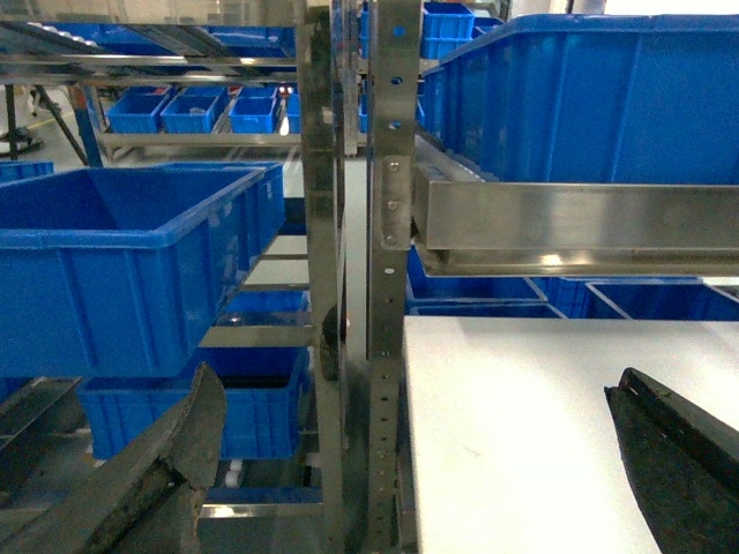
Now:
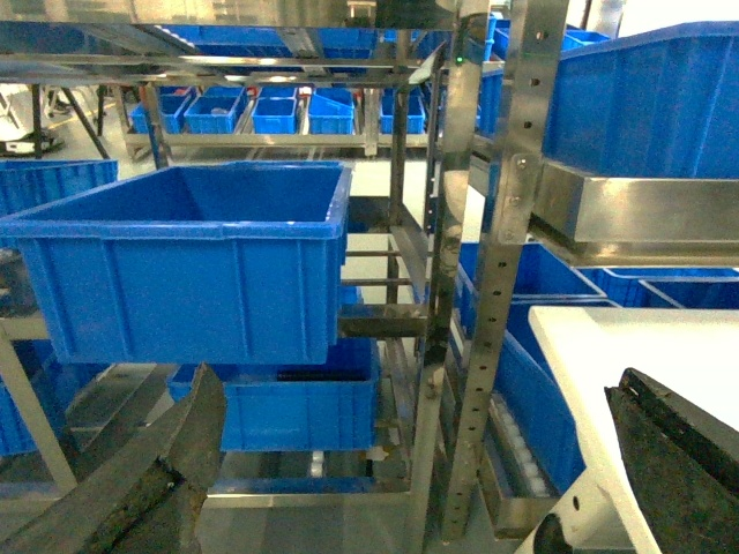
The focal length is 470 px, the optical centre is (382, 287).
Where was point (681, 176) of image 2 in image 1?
[537, 179]
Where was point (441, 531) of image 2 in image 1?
[368, 542]
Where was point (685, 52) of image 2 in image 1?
[527, 48]
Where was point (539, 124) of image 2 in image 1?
[407, 125]
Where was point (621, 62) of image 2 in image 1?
[492, 59]
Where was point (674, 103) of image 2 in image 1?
[522, 102]
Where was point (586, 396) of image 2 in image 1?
[419, 416]
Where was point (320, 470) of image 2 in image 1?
[235, 480]
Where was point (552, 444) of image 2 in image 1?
hidden
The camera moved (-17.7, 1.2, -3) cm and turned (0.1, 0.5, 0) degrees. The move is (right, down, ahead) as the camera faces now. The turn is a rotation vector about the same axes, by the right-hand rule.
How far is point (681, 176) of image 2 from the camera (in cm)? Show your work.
In image 1: (537, 179)
Lens distortion: small
With the camera's turn undone = (537, 179) rotated by (-0.1, -0.5, 0) degrees = (532, 180)
Parallax in x = 532 − 681 = -149 px
Pixels from centre = 532 − 382 = 150 px
Depth = (focal length × move right − pixels from centre × move ahead) ÷ parallax = (470 × (-17.7) − 150 × (-3)) ÷ (-149) = (-8319 − (-450)) ÷ (-149) = -7869 ÷ (-149) = 52.8 cm
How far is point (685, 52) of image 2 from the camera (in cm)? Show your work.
In image 1: (527, 48)
Lens distortion: small
With the camera's turn undone = (527, 48) rotated by (-0.1, -0.5, 0) degrees = (522, 50)
Parallax in x = 522 − 685 = -163 px
Pixels from centre = 522 − 382 = 140 px
Depth = (focal length × move right − pixels from centre × move ahead) ÷ parallax = (470 × (-17.7) − 140 × (-3)) ÷ (-163) = (-8319 − (-420)) ÷ (-163) = -7899 ÷ (-163) = 48.5 cm
